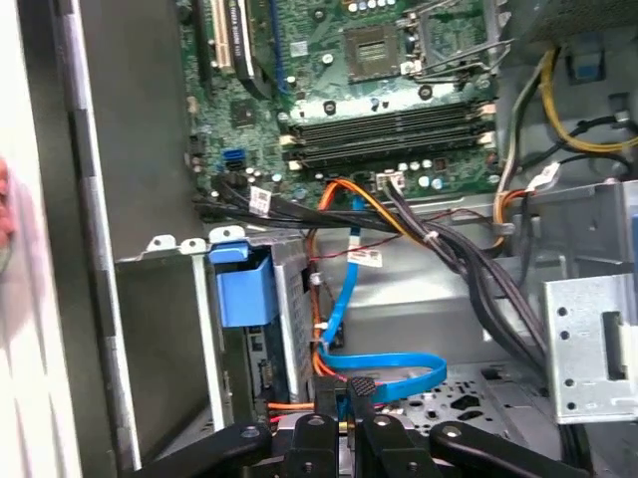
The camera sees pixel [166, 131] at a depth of 11.5 inches.
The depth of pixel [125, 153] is 8.7 inches.
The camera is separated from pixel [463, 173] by 11.9 inches.
